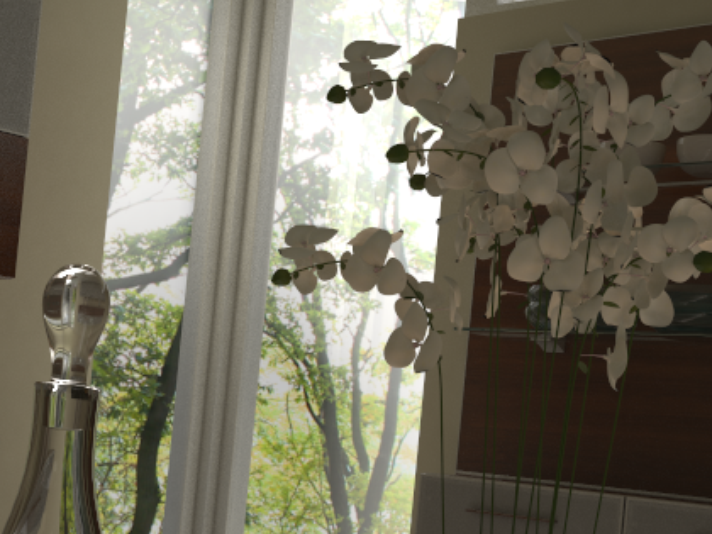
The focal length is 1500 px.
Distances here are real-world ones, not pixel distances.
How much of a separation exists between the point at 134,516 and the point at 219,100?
1.48 m

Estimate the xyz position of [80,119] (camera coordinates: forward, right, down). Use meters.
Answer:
(4.70, -0.86, -0.46)

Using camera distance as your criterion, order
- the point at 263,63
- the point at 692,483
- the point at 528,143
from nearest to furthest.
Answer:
the point at 528,143
the point at 692,483
the point at 263,63

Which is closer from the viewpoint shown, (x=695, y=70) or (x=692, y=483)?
(x=695, y=70)

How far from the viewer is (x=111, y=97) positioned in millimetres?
4794

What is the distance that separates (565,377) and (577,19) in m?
1.01

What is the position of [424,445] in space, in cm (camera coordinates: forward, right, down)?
(450, 20, 53)

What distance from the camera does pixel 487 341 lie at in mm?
4358

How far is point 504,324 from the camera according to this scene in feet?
14.2

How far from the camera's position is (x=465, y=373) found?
4388 millimetres

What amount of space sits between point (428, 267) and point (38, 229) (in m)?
1.21

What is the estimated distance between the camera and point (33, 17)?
415 centimetres

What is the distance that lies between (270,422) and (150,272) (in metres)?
0.66

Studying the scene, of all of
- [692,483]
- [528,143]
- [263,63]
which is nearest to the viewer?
[528,143]

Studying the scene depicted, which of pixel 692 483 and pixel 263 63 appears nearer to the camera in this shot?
pixel 692 483

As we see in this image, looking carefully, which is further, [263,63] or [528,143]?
[263,63]

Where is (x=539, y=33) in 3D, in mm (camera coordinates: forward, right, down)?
(4452, 516, -662)

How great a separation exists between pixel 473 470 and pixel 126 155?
1601 millimetres

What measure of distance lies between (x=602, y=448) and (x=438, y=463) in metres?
0.58

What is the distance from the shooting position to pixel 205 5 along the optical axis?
527 cm

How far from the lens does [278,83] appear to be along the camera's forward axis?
17.4 feet

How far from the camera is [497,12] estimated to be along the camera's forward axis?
15.0 feet

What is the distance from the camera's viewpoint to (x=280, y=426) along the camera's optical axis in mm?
5063
